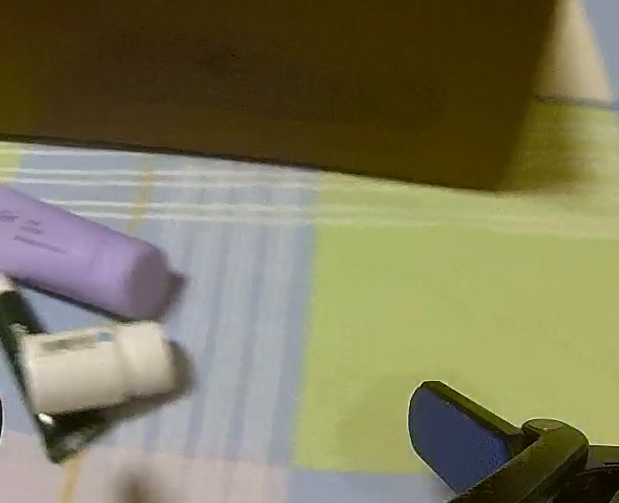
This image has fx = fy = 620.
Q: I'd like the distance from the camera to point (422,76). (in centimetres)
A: It's about 20.9 cm away.
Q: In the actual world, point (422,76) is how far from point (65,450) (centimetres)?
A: Somewhere around 18.1 cm.
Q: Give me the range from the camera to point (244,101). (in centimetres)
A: Roughly 23.7 cm from the viewpoint.
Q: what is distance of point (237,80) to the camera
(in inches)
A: Roughly 9.0 in.
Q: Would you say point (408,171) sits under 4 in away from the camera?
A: No.
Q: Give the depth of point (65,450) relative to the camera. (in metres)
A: It's about 0.202 m away.
